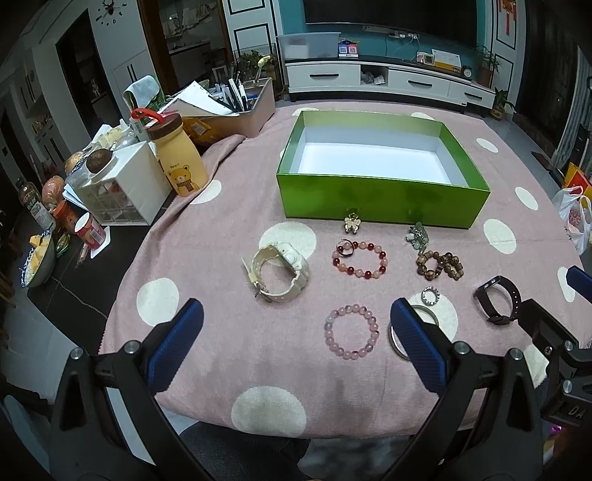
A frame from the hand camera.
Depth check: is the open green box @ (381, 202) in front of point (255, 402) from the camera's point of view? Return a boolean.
false
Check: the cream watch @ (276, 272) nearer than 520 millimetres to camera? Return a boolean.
true
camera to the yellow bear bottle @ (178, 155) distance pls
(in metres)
0.317 metres
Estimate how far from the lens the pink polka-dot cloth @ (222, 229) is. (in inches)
12.2 inches
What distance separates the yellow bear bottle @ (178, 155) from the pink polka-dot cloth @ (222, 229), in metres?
0.149 metres
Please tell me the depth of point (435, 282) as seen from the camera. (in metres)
0.225 metres
